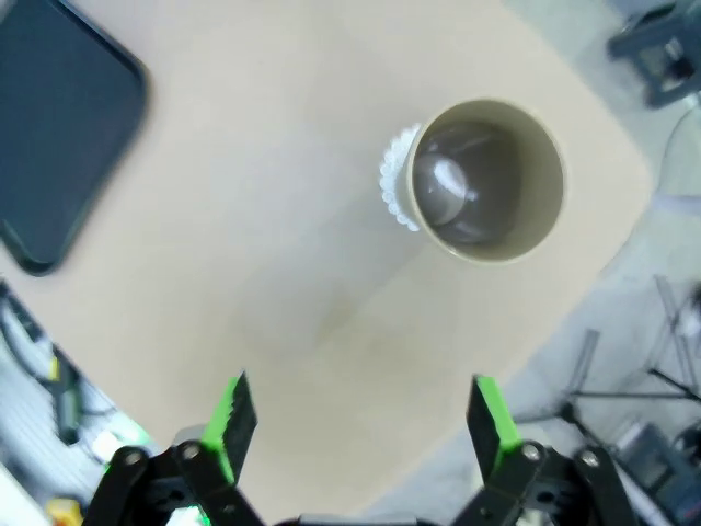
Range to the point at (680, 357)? 1299 millimetres.
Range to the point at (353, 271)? 354 millimetres.
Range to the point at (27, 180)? 337 millimetres.
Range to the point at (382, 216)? 346 millimetres.
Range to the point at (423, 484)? 1335 millimetres.
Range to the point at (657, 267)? 1235 millimetres.
